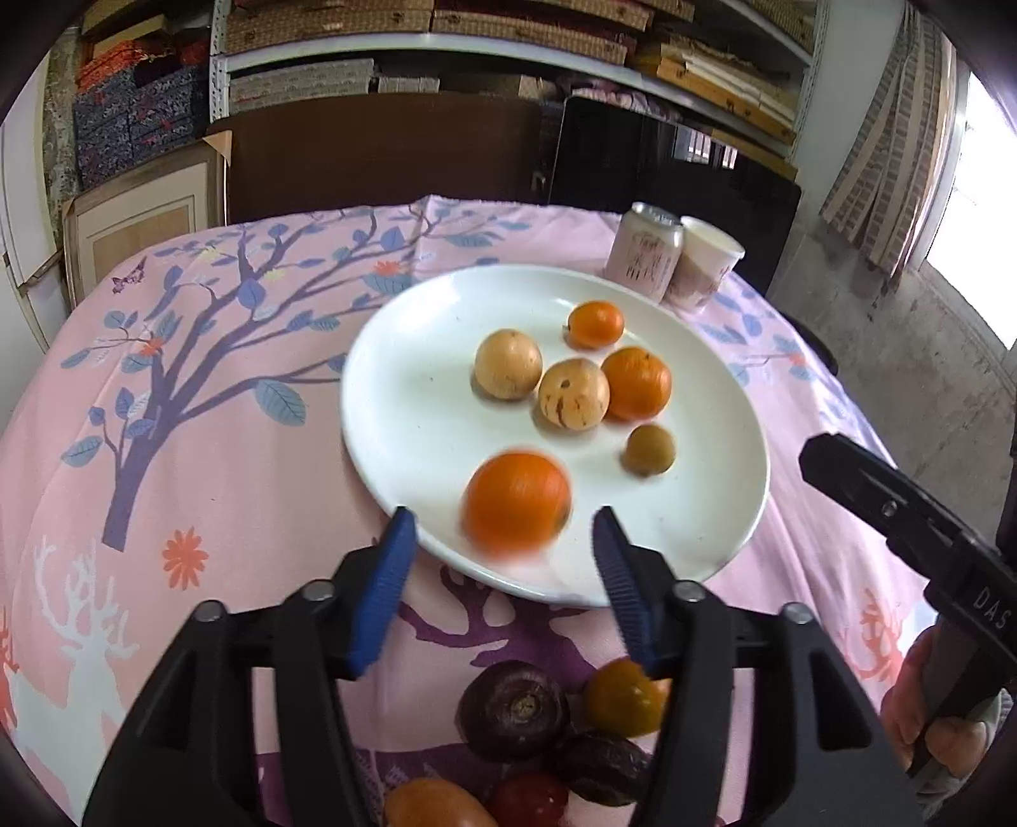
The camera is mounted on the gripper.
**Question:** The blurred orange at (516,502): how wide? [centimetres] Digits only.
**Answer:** 4.2

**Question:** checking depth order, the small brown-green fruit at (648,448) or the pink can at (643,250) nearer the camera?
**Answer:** small brown-green fruit

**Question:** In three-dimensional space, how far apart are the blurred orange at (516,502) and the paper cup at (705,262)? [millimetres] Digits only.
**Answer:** 315

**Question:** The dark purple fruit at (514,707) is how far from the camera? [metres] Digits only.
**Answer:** 0.115

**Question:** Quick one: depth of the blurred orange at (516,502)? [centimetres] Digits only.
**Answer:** 14.3

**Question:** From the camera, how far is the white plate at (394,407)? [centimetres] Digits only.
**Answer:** 21.0

